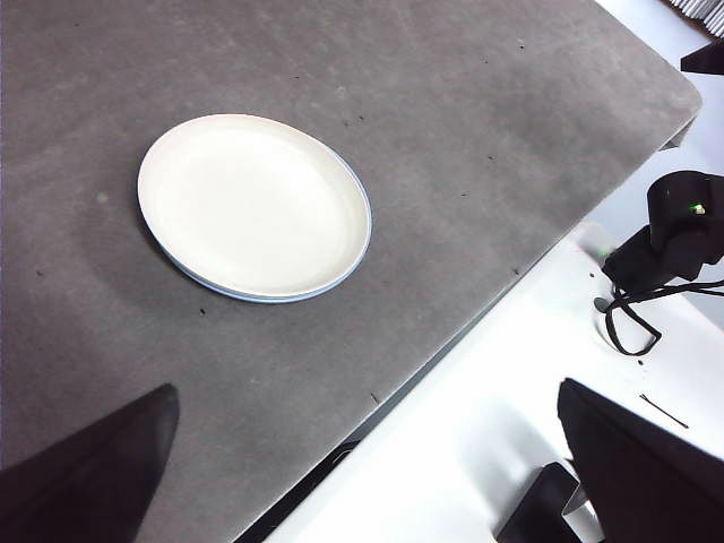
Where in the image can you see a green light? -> <698, 209>
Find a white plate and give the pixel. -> <273, 296>
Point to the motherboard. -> Motherboard not found.
